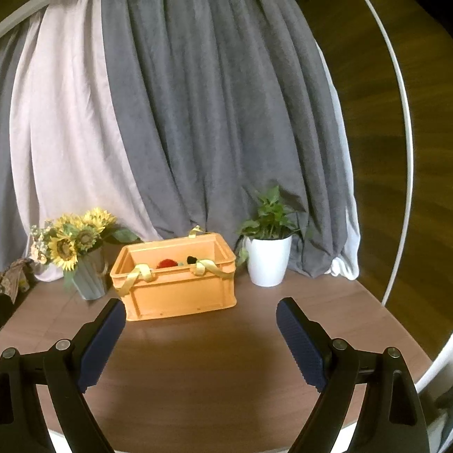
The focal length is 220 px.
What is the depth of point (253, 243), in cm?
55.3
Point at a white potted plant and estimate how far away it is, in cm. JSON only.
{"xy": [267, 235], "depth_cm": 58.3}
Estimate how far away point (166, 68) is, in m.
0.472
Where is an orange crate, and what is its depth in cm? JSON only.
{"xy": [201, 286], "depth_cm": 49.5}
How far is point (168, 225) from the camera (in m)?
0.747
